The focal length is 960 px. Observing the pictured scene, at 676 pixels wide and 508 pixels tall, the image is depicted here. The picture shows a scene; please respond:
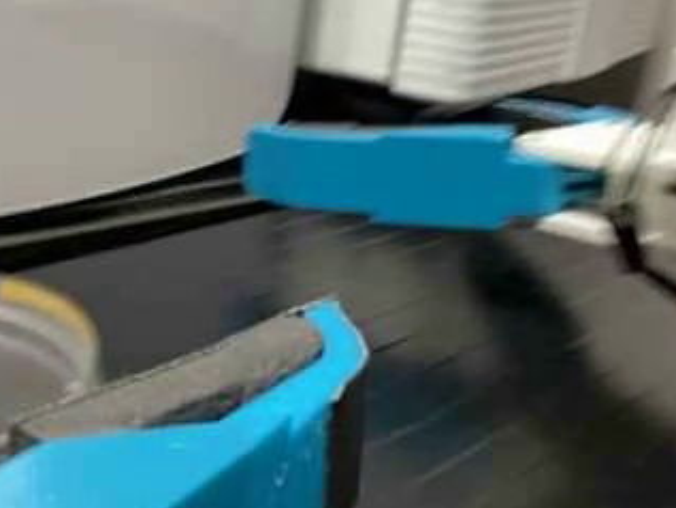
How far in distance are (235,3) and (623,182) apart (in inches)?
8.18

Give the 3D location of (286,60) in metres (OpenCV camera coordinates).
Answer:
(-0.026, -0.098, 0.486)

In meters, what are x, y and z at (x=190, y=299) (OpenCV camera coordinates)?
(-0.054, 0.017, 0.349)

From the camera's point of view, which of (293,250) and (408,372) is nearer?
(408,372)

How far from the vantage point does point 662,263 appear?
0.329 metres

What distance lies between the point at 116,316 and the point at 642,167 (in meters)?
0.179

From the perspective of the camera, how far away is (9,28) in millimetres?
351

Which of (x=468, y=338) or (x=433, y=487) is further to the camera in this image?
(x=468, y=338)

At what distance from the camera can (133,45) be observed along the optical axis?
1.318 ft

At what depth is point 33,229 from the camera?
0.399 meters

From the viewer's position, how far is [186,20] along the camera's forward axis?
1.383 ft

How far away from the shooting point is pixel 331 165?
1.190 ft

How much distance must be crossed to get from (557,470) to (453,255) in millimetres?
154

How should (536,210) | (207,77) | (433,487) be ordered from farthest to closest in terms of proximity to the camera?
(207,77) → (536,210) → (433,487)

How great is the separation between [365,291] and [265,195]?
0.178 ft

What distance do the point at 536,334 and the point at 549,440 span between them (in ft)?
0.239

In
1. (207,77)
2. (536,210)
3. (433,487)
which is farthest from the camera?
(207,77)

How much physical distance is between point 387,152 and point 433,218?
2.9 cm

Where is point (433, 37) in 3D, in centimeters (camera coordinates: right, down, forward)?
(4.8, -11.0, 49.4)

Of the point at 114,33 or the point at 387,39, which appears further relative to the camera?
the point at 387,39

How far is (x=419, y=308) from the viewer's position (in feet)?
1.228

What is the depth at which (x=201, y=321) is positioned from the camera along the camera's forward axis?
334 millimetres

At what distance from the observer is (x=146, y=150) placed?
0.429 m
